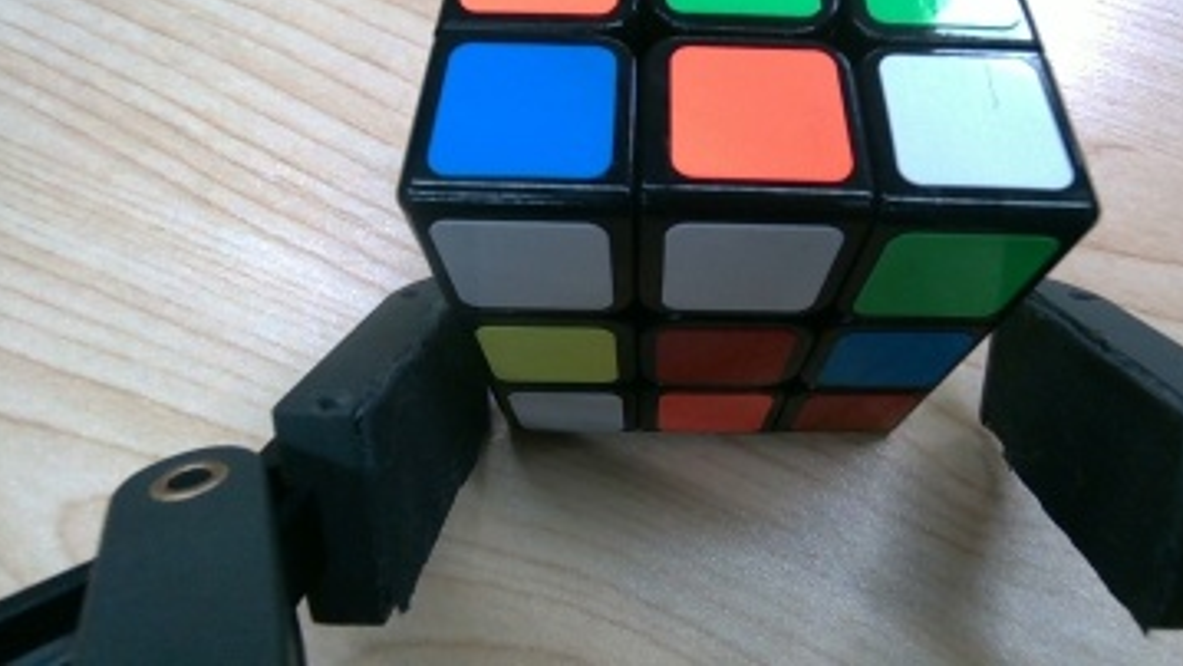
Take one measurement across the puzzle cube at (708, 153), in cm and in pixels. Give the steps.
Actual size ≈ 5.0 cm
Edge pixels: (406, 153), (1079, 153)
Apparent size = 1079 − 406 = 673 px
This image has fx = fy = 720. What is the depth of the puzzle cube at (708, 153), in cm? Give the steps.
Depth = focal length × actual size / apparent size = 720 × 5.0 / 673 = 5.3 cm
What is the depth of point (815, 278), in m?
0.06
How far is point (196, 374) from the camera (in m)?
0.11
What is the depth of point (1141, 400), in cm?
6.5
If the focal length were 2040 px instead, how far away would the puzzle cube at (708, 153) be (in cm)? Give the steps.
Depth = focal length × actual size / apparent size = 2040 × 5.0 / 673 = 15.2 cm
